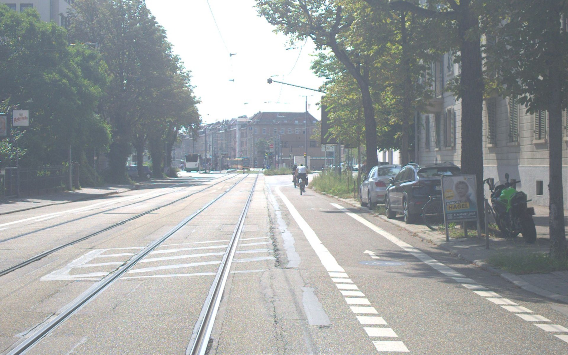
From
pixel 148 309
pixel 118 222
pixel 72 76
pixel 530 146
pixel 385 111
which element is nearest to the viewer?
pixel 148 309

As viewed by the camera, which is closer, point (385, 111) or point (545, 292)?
point (545, 292)

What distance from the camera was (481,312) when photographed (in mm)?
10945

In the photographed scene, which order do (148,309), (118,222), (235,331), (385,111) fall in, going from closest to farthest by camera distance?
(235,331) < (148,309) < (118,222) < (385,111)

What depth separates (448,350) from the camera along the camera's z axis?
28.1 ft

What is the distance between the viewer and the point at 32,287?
12.6 m

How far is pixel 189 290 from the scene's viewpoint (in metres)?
12.3

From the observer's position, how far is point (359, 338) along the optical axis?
8997 mm

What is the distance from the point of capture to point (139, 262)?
52.1 ft

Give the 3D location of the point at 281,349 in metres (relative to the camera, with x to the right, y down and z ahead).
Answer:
(-0.01, 1.47, 8.56)

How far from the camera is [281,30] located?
39192mm

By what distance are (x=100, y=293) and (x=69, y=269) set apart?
2.67m

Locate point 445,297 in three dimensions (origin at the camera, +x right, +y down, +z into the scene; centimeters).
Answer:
(196, 147, 1218)

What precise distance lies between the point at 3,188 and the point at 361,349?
37.1m

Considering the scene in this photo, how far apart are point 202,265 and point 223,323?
538 cm

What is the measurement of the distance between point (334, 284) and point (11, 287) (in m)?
4.06

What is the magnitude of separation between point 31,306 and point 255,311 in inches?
98.1

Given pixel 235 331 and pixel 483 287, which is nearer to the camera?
pixel 235 331

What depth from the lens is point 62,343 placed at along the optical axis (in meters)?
8.72

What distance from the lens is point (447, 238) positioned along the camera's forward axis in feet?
68.3

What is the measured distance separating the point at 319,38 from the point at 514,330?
99.1 ft

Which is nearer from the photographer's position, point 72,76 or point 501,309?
point 501,309

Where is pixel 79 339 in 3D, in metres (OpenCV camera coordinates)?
(-1.80, 1.46, 9.00)
